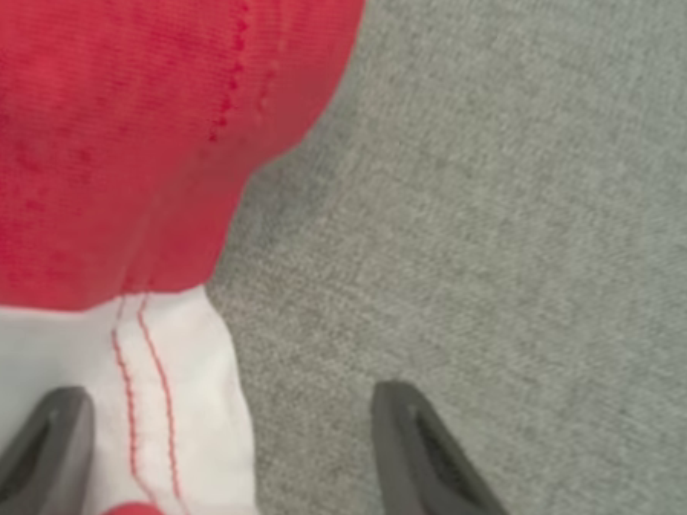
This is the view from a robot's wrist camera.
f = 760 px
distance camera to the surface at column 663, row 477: 121mm.
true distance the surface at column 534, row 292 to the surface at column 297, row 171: 43mm.
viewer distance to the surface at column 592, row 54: 164mm.
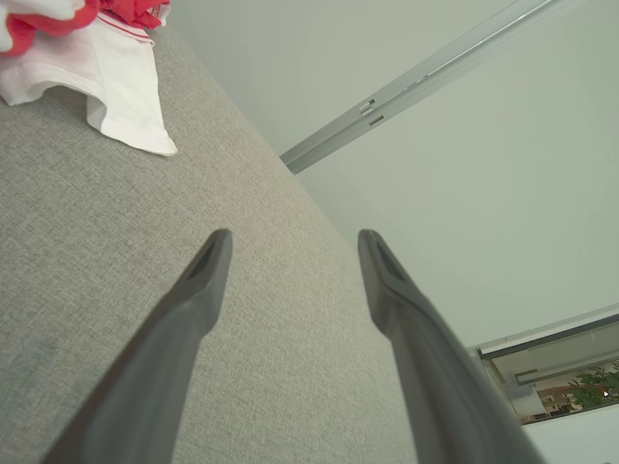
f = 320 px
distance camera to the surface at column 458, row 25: 609mm.
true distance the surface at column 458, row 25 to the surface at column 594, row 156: 476mm.
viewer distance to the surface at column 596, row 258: 963mm.
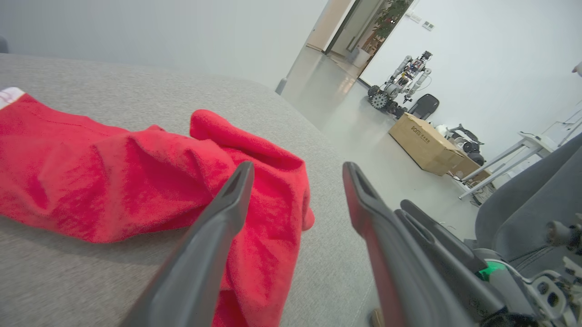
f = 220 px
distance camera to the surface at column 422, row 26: 3255mm.
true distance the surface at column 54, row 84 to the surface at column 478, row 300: 415mm.
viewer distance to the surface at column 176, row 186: 136mm.
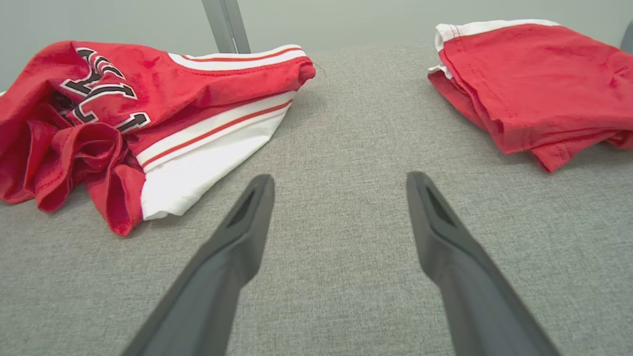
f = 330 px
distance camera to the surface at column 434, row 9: 733mm.
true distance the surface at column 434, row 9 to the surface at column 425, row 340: 768mm.
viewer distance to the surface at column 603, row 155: 231mm.
